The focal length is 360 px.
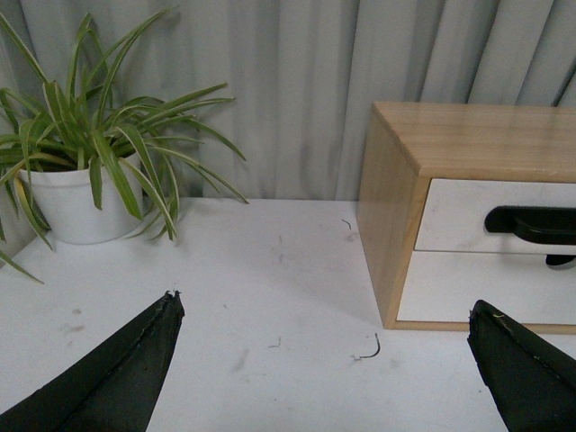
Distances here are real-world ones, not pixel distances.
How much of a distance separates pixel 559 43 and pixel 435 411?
0.547 metres

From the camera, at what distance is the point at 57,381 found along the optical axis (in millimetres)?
67

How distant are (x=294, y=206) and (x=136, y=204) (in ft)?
0.996

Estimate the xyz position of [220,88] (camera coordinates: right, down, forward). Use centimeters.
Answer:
(-11.0, -21.8, 59.0)

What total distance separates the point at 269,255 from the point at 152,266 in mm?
173

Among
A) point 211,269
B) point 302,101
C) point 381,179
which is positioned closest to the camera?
point 381,179

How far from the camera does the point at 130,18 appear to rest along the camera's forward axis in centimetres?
53.3

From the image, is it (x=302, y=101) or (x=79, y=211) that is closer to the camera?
(x=79, y=211)

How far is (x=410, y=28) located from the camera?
52.3cm

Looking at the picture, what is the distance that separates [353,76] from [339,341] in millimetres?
393

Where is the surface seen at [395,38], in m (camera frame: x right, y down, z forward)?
(0.159, -0.271, 0.528)

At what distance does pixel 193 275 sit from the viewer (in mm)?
511

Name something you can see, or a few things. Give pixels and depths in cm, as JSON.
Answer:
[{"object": "long-leaved plant", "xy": [117, 136], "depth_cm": 49.2}, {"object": "white pot", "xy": [63, 207], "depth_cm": 51.3}]

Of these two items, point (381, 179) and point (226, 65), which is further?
point (226, 65)

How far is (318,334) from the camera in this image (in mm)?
424

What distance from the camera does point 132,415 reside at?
0.078m

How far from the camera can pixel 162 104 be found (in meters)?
0.591

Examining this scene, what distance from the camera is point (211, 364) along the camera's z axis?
0.386 m
